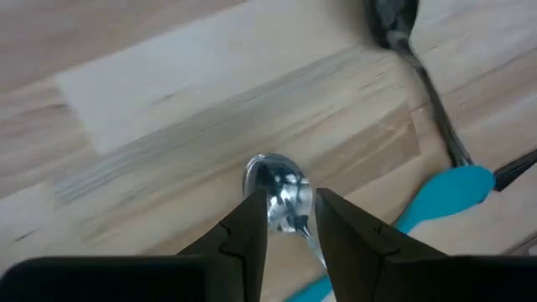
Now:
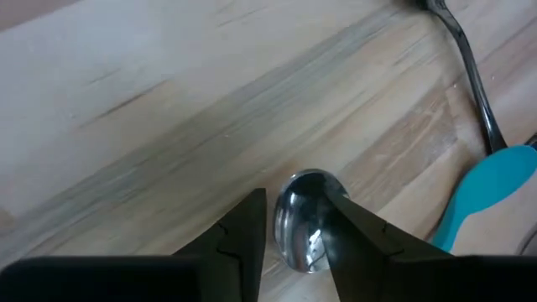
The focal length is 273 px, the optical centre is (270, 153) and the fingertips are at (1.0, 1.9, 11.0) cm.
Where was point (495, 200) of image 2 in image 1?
[451, 212]
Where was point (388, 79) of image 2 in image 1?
[354, 98]
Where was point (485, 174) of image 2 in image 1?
[444, 185]
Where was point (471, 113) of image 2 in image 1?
[439, 133]
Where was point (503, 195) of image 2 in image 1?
[460, 208]
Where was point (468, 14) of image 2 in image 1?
[438, 53]
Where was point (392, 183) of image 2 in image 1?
[352, 179]
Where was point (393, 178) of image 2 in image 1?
[353, 175]
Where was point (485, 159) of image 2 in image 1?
[443, 172]
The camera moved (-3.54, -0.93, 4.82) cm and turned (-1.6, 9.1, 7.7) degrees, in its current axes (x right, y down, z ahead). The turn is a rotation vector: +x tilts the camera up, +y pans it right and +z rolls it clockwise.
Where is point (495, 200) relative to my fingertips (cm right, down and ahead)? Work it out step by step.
In image 1: (451, 212)
Lens distortion: small
Corrected for the turn = (451, 212) rotated by (1.6, -9.1, -7.7) degrees = (399, 180)
Parallax in x = 399 - 495 = -96 px
Pixels from centre = 399 - 270 = 129 px
Depth = (focal length · move right - pixels from centre · move ahead) / parallax = (273 · (-3.54) - 129 · 4.82) / (-96) = (-966.42 - 621.78) / (-96) = -1588.2 / (-96) = 16.5 cm
Right of the camera ≈ 13.8 cm
Down from the camera ≈ 2.9 cm
From the fingertips = (right, down, depth) - fingertips = (13.8, 2.9, 16.5) - (1.0, 1.9, 11.0) = (12.8, 1.0, 5.5) cm
Would closing now pinch that exact spot? no
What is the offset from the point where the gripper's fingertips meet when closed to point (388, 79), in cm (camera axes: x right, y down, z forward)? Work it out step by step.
In image 1: (354, 98)
Lens distortion: small
Corrected for the turn = (354, 98) rotated by (1.6, -9.1, -7.7) degrees = (301, 84)
Parallax in x = 301 - 388 = -87 px
Pixels from centre = 301 - 270 = 31 px
Depth = (focal length · move right - pixels from centre · move ahead) / parallax = (273 · (-3.54) - 31 · 4.82) / (-87) = (-966.42 - 149.42) / (-87) = -1115.84 / (-87) = 12.8 cm
Right of the camera = (x - centre x) · depth / focal length = (388 - 270) · 12.8 / 273 = 5.5 cm
Down from the camera = (y - centre y) · depth / focal length = (79 - 153) · 12.8 / 273 = -3.5 cm
From the fingertips = (right, down, depth) - fingertips = (5.5, -3.5, 12.8) - (1.0, 1.9, 11.0) = (4.5, -5.4, 1.8) cm
Would closing now pinch that exact spot? no
